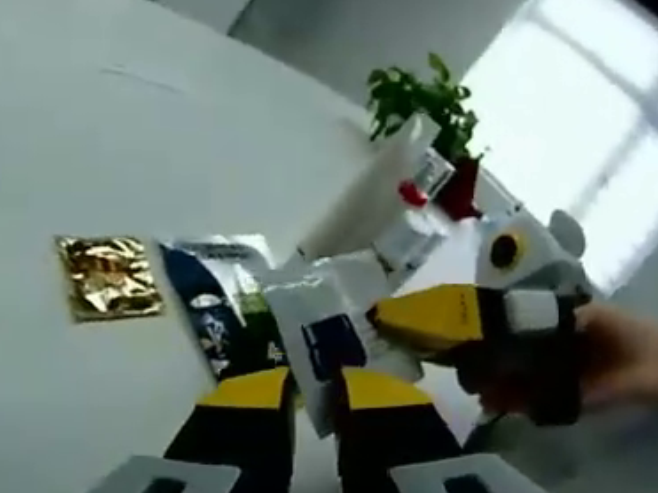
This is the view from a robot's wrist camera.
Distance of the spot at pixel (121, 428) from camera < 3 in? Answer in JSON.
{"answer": false}

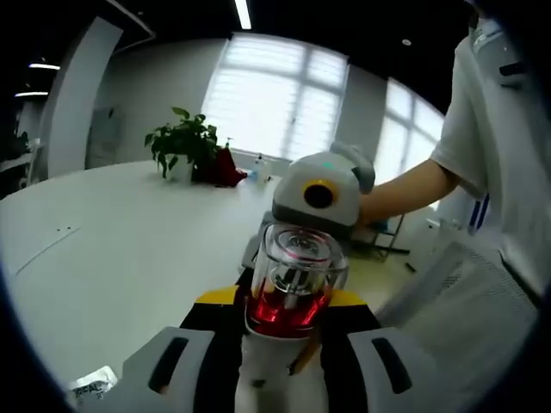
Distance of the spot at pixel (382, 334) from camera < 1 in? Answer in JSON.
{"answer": false}

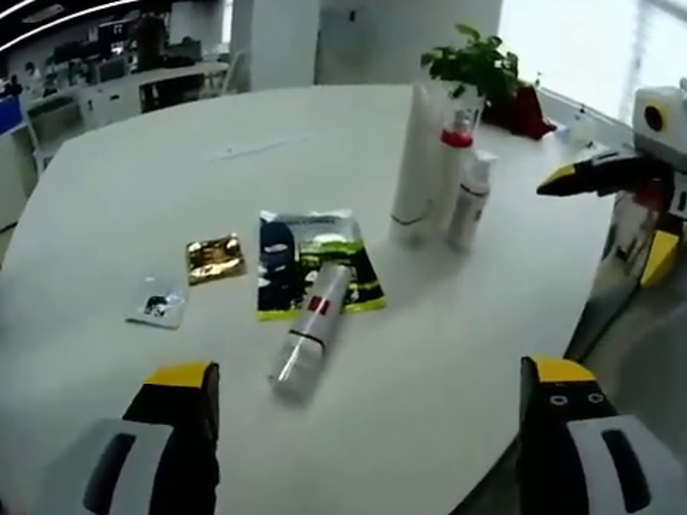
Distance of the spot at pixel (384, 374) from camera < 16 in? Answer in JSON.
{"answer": true}

